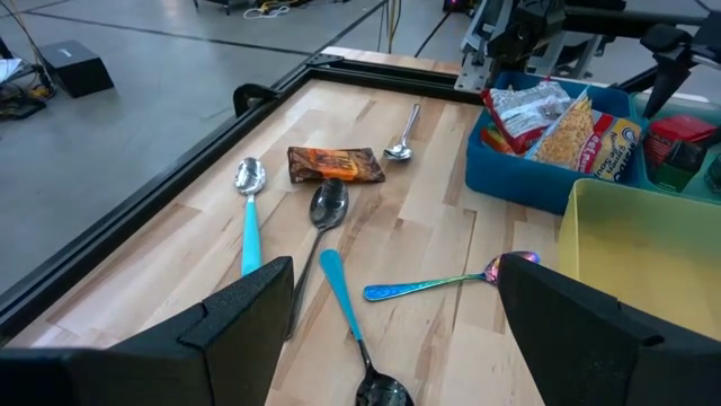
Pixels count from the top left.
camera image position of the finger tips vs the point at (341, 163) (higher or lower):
Lower.
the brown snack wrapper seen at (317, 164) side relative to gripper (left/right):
Left.
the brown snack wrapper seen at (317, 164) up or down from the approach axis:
Down.
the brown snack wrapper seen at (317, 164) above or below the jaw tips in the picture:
Above.
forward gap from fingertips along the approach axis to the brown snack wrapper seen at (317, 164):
36.2cm.
